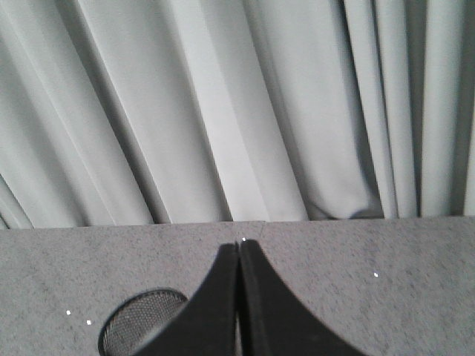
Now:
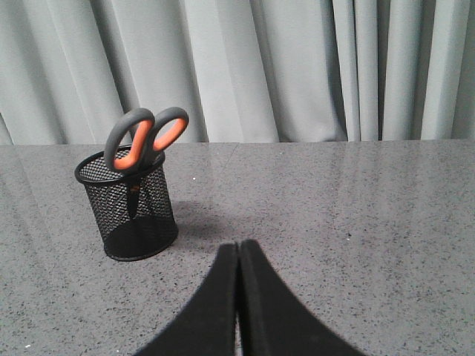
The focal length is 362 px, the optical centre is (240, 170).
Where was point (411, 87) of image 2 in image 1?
[451, 157]
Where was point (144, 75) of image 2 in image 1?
[159, 162]
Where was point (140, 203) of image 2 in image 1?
out of view
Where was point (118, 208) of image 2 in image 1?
out of view
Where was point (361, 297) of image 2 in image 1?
out of view
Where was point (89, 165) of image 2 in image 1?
[113, 328]
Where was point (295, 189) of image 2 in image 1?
[335, 303]
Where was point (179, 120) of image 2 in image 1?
hidden
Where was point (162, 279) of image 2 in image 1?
out of view
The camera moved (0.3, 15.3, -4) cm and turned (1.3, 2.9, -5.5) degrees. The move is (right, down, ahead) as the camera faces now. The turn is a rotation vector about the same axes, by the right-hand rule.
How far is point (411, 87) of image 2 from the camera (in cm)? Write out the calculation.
In image 1: (451, 157)
Lens distortion: small
With the camera's turn undone = (451, 157) rotated by (-1.3, -2.9, 5.5) degrees = (427, 184)
Shift in y = 184 - 87 = 97 px
Pixels from centre = 184 - 170 = 14 px
Depth = (focal length * move down - pixels from centre * move ahead) / shift = (362 * 15.3 - 14 * (-4)) / 97 = (5538.6 - (-56)) / 97 = 5594.6 / 97 = 57.7 cm
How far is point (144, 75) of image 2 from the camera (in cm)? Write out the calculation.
In image 1: (159, 162)
Lens distortion: small
With the camera's turn undone = (159, 162) rotated by (-1.3, -2.9, 5.5) degrees = (140, 161)
Shift in y = 161 - 75 = 86 px
Pixels from centre = 161 - 170 = -9 px
Depth = (focal length * move down - pixels from centre * move ahead) / shift = (362 * 15.3 - (-9) * (-4)) / 86 = (5538.6 - 36) / 86 = 5502.6 / 86 = 64.0 cm
